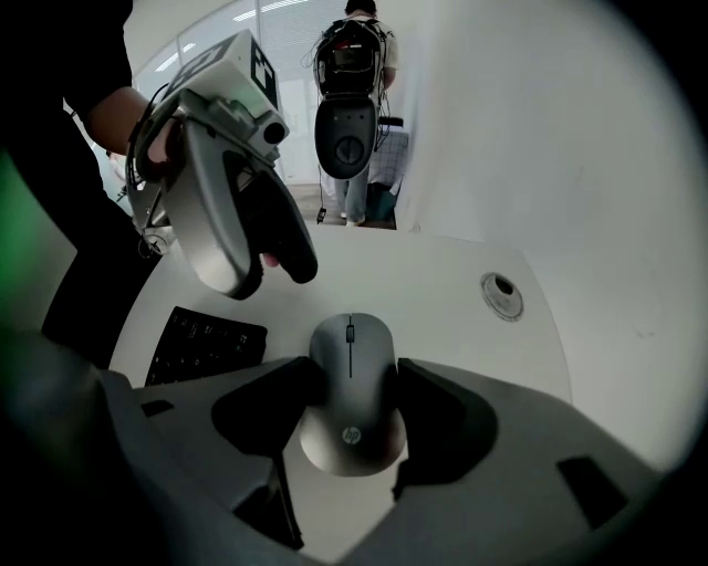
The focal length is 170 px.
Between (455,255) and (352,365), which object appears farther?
(455,255)

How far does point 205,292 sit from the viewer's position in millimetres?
157

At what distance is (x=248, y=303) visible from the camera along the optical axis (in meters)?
0.15

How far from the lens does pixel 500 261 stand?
0.20 metres

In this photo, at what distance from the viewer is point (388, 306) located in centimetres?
15.7

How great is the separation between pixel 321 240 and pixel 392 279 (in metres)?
0.10

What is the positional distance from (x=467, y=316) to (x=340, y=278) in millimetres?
139

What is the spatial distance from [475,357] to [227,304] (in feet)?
0.82

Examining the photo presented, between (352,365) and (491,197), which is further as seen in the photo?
(491,197)

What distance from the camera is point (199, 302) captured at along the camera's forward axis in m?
0.15

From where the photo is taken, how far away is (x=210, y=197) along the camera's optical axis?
5.1 centimetres

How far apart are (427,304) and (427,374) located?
0.10 meters

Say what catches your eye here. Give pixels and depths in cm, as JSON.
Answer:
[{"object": "grey mouse", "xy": [352, 370], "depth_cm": 9.2}, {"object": "black keyboard", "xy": [205, 345], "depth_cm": 10.6}, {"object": "white bench", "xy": [443, 276], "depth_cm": 17.9}]

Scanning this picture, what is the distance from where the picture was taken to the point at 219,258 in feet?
0.18

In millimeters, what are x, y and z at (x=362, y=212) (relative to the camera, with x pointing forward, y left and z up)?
(1216, -60, 507)

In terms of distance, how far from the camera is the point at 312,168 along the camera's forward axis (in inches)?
66.33

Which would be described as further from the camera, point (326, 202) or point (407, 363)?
point (326, 202)

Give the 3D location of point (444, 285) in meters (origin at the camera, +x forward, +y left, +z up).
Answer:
(0.172, -0.099, -0.007)
